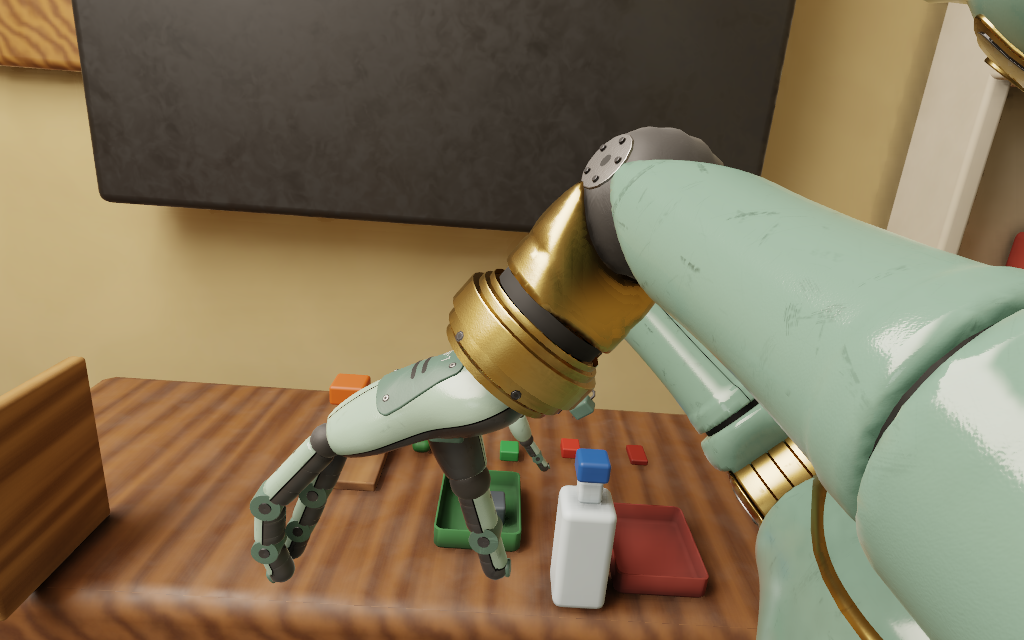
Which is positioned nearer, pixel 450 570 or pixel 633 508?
pixel 450 570

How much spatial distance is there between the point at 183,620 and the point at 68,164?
1063 millimetres

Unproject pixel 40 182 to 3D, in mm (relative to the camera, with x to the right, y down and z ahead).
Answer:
(-993, -290, 1315)

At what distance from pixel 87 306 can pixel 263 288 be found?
404 millimetres

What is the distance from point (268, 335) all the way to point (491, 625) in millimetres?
958

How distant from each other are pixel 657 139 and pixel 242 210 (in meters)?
1.13

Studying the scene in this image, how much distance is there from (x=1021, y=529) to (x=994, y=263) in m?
1.50

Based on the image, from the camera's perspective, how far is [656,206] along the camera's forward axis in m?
0.18

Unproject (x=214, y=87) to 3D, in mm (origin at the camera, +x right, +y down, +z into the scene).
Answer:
(-525, -411, 1103)

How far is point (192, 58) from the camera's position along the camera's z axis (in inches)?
42.80

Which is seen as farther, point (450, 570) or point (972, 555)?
point (450, 570)

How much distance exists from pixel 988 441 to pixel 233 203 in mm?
1256

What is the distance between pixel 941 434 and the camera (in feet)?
0.29

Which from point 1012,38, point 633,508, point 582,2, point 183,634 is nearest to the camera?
point 1012,38

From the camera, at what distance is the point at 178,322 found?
1.42m

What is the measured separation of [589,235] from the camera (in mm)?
223

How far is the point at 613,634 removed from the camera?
2.280 feet

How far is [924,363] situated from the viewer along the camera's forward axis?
9.9cm

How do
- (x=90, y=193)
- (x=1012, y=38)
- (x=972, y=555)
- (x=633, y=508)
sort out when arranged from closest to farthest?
(x=972, y=555)
(x=1012, y=38)
(x=633, y=508)
(x=90, y=193)

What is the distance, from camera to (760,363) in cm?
13.4

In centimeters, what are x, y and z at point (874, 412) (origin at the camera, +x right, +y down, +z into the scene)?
(5.9, 1.5, 10.2)

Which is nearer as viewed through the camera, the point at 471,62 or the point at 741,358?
the point at 741,358

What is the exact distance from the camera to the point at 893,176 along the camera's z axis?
1.31 meters
